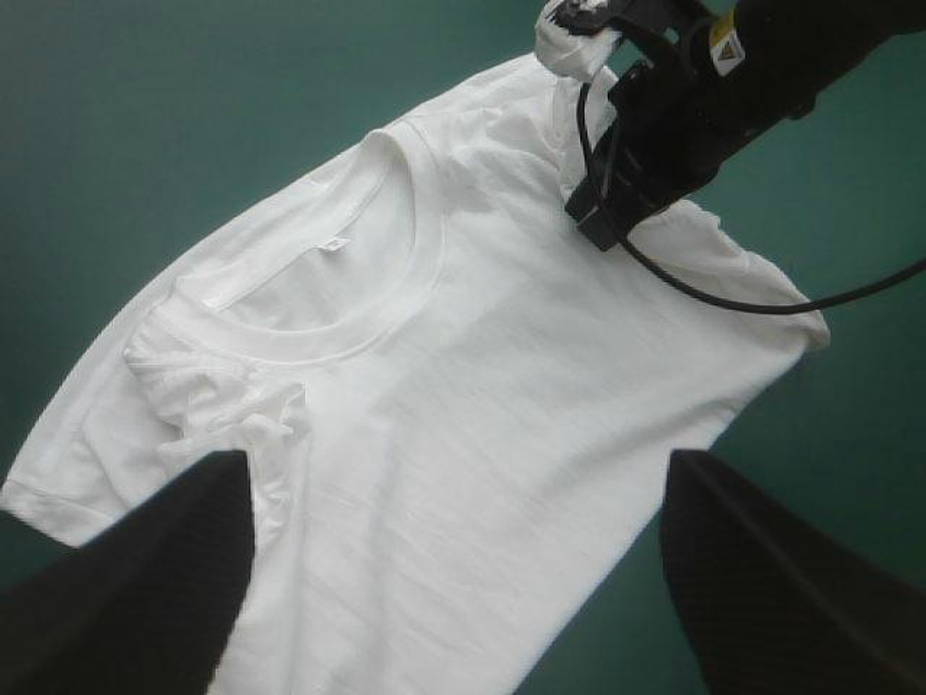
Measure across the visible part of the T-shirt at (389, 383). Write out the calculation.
Actual span ≈ 30.2 cm
Edges: (219, 230), (603, 576)
Apparent span = √((603 - 219)² + (576 - 230)²) = 517 px
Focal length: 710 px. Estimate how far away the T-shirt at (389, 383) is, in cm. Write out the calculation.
Distance from the camera = focal length · actual span / apparent span = 710 · 30.2 / 517 = 41.5 cm
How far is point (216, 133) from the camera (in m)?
0.46
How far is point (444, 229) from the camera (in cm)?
45.9
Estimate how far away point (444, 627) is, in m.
0.38
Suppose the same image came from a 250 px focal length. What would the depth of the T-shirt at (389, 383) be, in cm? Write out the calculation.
Distance from the camera = focal length · actual span / apparent span = 250 · 30.2 / 517 = 14.6 cm
